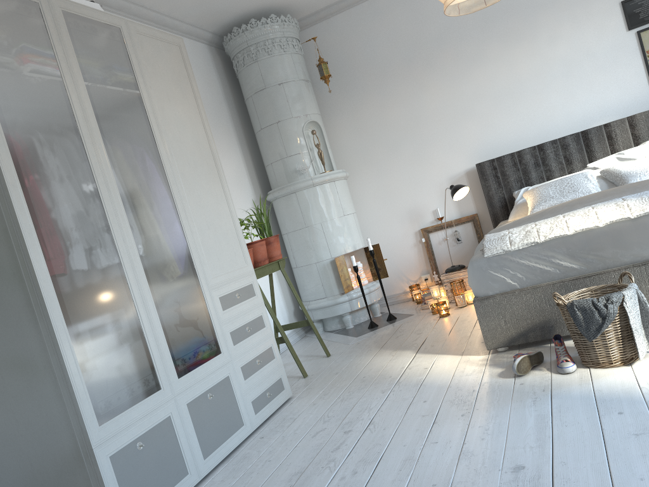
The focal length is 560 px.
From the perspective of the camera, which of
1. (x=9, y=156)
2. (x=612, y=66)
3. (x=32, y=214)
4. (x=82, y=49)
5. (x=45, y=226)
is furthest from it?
(x=612, y=66)

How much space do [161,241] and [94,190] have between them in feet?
1.99

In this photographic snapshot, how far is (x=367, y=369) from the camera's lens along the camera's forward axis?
3433 mm

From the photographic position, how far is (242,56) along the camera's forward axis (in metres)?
4.84

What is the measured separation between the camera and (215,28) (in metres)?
4.86

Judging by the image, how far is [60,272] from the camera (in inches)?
126

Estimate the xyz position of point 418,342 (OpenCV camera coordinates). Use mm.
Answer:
(618, 584, 3692)

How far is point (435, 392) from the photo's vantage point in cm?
268

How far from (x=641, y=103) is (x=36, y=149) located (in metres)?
4.43

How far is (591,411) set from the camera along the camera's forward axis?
6.64 feet

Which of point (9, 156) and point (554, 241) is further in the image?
point (554, 241)

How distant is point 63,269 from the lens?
126 inches

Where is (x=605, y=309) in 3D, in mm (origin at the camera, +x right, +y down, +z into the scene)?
(1129, 222, 2257)

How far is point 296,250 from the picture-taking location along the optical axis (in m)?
4.90

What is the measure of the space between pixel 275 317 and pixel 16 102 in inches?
85.8

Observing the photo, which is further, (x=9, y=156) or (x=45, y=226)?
(x=45, y=226)

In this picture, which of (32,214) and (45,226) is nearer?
(45,226)

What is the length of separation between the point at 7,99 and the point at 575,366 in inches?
145

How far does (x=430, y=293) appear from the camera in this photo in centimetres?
481

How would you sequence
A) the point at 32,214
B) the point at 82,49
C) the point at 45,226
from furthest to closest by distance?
the point at 82,49 > the point at 32,214 > the point at 45,226

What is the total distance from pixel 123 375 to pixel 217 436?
2.59 ft

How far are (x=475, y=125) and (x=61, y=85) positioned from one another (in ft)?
10.8

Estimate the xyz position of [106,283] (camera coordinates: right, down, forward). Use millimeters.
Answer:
(-1310, 176, 3371)
